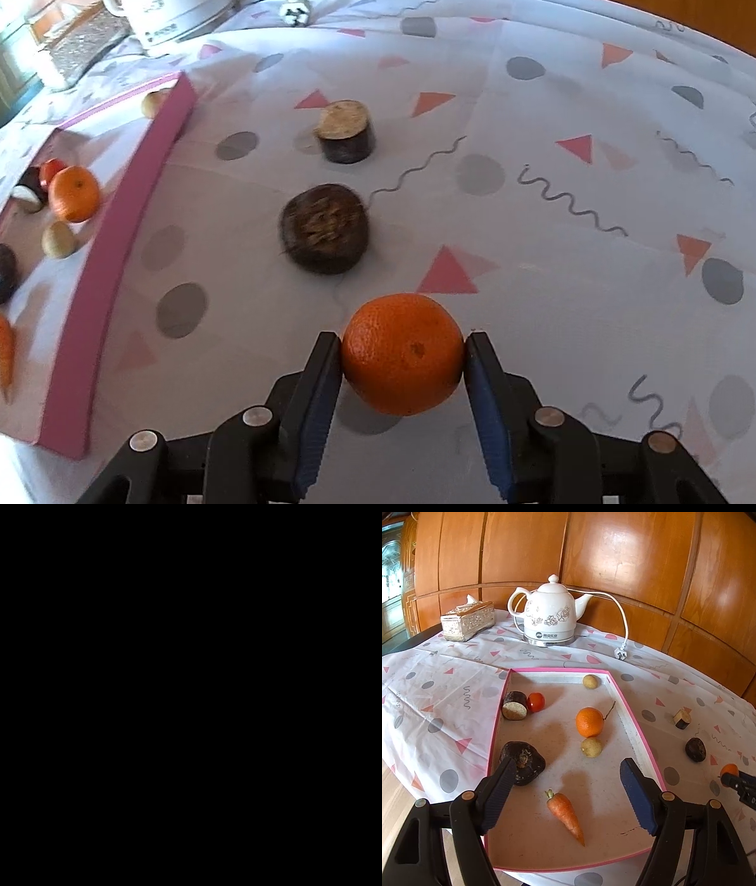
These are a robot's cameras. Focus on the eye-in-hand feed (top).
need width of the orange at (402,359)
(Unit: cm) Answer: Just about 3.7 cm.
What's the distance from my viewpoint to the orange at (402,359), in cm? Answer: Depth: 10.4 cm.
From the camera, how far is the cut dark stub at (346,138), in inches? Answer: That's 8.0 in.
